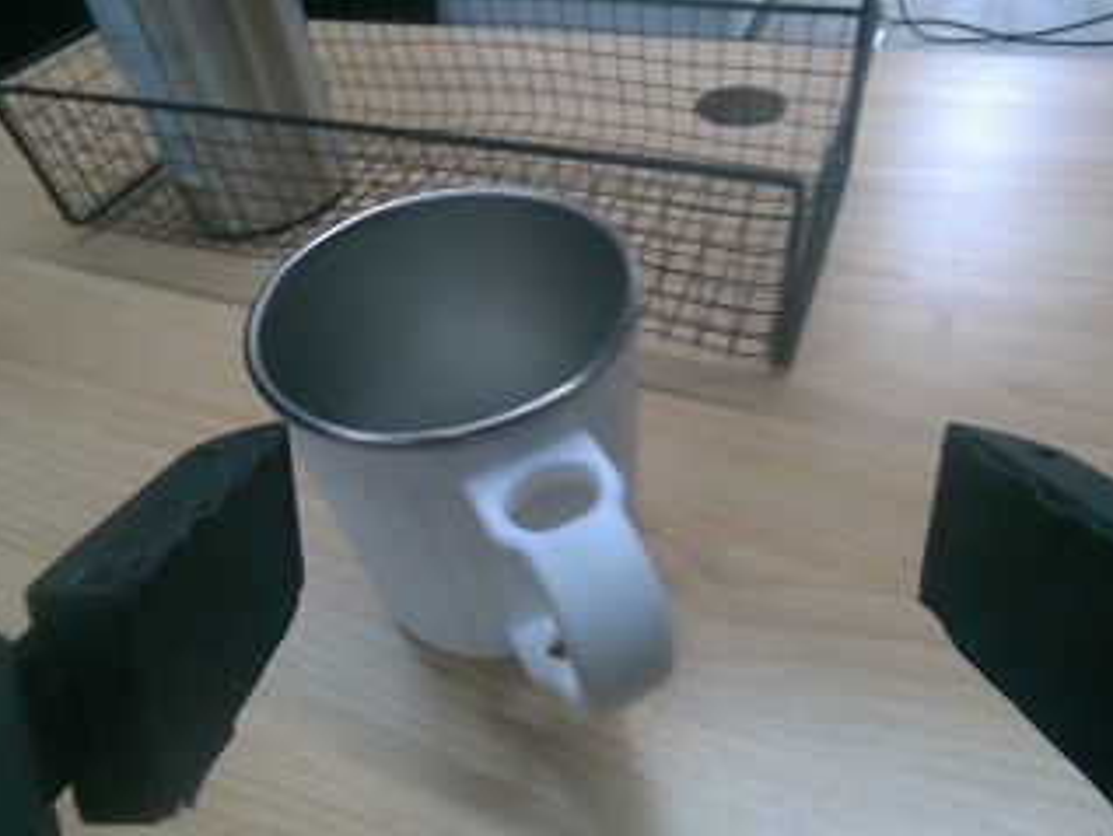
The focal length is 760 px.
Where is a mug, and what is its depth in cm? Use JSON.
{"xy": [449, 431], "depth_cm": 13.9}
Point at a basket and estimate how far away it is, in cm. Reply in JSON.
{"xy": [663, 110], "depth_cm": 42.6}
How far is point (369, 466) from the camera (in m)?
0.15
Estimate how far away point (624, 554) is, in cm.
13.1
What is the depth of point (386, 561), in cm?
17.9
